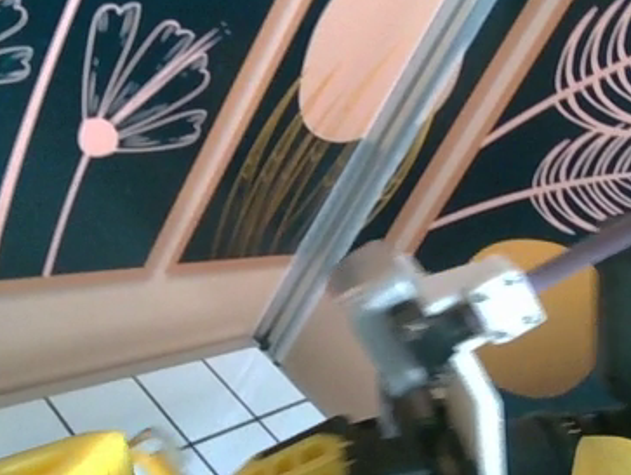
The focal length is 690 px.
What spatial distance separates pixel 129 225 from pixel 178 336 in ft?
0.67

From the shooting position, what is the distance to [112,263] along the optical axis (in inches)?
25.03

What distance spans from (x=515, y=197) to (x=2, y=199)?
52.1 centimetres

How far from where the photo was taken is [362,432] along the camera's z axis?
0.25 meters

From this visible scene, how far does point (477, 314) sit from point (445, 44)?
0.63 m

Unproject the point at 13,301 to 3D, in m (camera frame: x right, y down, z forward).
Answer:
(-0.248, 0.053, 0.573)

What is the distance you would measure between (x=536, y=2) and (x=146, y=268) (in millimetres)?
503

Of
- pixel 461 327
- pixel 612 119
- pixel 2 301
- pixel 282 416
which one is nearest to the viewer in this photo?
pixel 461 327

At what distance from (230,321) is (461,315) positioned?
2.257ft

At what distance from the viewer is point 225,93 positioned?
60.4 cm

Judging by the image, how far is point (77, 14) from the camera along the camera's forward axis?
0.45 metres

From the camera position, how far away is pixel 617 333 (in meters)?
0.23

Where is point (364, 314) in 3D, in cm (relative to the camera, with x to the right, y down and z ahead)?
(1.5, 2.4, 21.4)

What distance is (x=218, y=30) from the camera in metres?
0.55

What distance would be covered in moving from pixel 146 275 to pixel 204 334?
0.17m

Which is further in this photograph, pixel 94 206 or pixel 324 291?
pixel 324 291

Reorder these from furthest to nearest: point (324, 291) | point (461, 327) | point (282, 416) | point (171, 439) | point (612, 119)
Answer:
point (324, 291)
point (282, 416)
point (612, 119)
point (171, 439)
point (461, 327)

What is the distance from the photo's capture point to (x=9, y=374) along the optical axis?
61.5 cm

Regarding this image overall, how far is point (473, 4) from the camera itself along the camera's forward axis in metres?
0.76

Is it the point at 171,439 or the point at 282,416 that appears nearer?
the point at 171,439

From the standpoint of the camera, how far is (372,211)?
85.9 cm

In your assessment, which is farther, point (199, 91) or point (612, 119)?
point (612, 119)

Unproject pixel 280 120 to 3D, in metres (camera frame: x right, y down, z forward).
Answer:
(-0.034, -0.117, 0.689)
